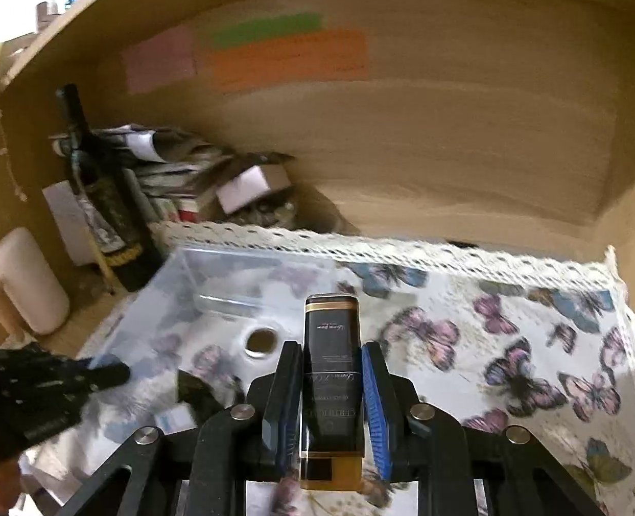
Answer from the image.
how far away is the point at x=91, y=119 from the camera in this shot That's 18.2 inches.
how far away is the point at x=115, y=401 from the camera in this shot That's 9.4 inches.
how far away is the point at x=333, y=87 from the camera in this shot That's 13.3 inches.
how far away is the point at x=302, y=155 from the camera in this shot That's 16.1 inches.
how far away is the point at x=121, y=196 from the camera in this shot That's 13.0 inches.
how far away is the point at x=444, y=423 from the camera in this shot That's 2.6 inches.
